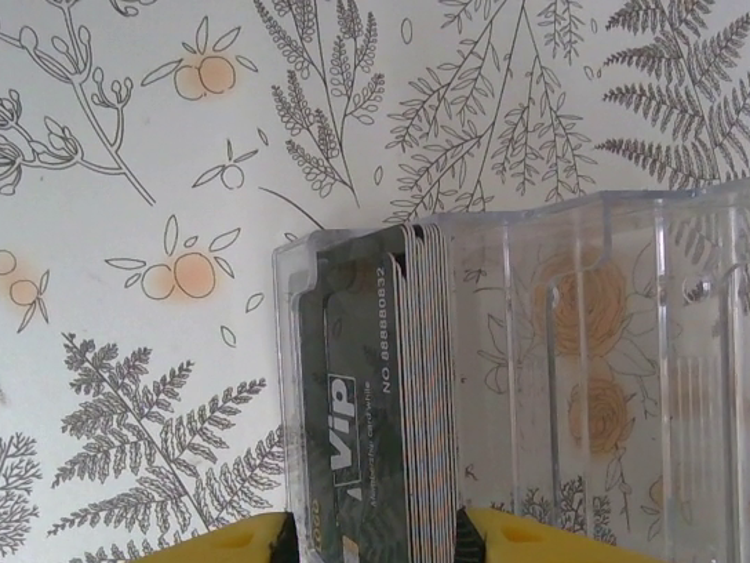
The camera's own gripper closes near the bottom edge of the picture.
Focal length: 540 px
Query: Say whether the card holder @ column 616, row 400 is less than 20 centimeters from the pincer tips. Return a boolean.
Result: true
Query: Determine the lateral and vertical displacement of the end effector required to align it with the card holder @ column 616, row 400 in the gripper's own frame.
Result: right by 8.8 centimeters / down by 3.3 centimeters
